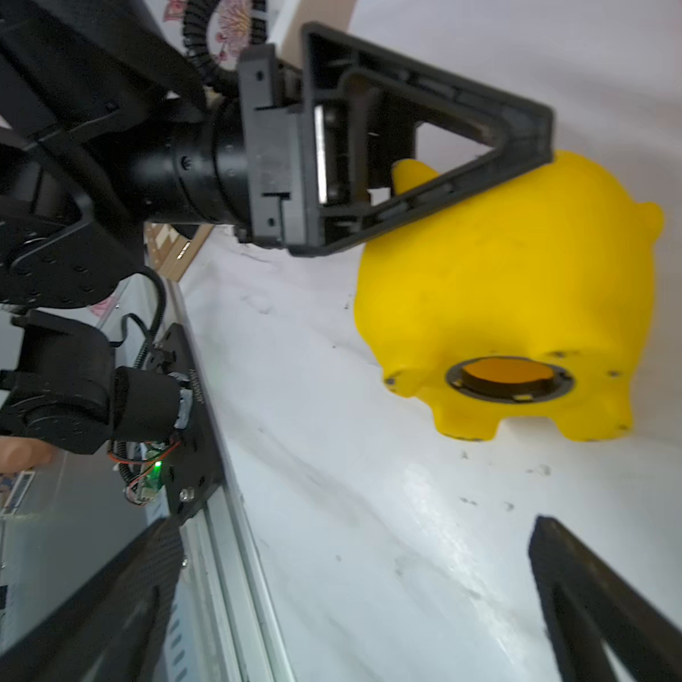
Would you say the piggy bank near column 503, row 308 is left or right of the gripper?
right
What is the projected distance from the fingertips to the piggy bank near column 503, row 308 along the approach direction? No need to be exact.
about 5 cm
